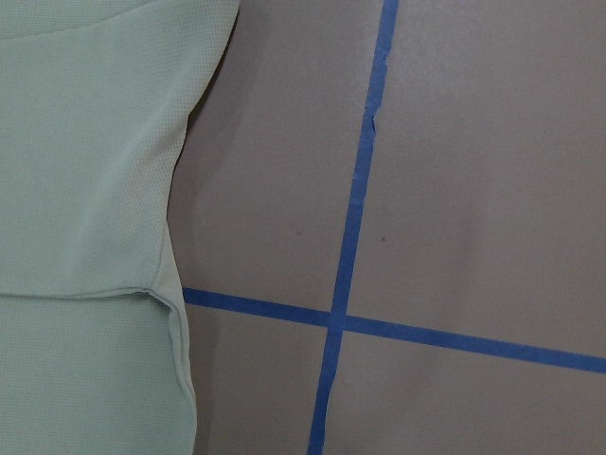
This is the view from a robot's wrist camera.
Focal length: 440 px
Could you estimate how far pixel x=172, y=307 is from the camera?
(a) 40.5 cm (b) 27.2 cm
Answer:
(b)
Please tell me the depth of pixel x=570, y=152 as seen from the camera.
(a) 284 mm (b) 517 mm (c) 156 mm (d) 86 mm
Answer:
(a)
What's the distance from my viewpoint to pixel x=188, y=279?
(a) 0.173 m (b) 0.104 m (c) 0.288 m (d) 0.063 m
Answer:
(c)
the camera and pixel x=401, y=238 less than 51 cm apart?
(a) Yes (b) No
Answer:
(a)
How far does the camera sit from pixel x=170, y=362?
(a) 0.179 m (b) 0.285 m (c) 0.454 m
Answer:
(b)
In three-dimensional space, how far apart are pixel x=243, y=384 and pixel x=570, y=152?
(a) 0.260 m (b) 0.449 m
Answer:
(a)
